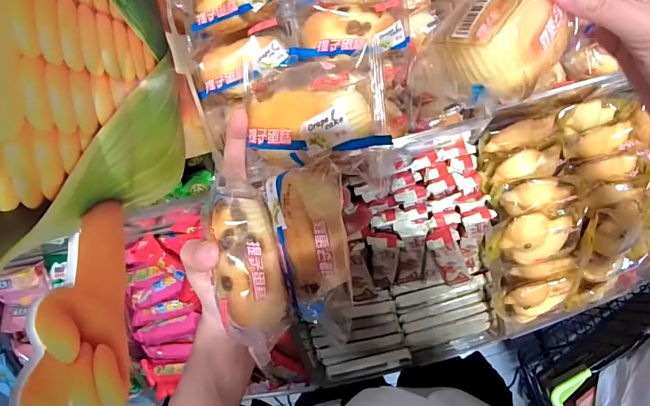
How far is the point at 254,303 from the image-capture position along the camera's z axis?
236 mm

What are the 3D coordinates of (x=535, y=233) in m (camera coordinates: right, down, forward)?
(0.207, 0.035, 0.417)

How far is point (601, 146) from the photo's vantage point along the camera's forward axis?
404mm

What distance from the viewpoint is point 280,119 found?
24.4 centimetres

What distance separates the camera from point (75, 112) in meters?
0.183

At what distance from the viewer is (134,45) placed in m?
0.260

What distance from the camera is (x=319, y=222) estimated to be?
0.231m

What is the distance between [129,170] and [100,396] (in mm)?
121

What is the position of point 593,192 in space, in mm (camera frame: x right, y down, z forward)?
(265, -3, 394)

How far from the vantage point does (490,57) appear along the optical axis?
0.517 ft

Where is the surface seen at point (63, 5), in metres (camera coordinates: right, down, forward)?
(-0.129, -0.091, 0.178)

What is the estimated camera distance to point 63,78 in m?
0.176

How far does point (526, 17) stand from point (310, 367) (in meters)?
0.474

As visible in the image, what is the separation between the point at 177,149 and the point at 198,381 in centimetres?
17.7

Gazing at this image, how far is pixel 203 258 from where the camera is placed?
0.236m
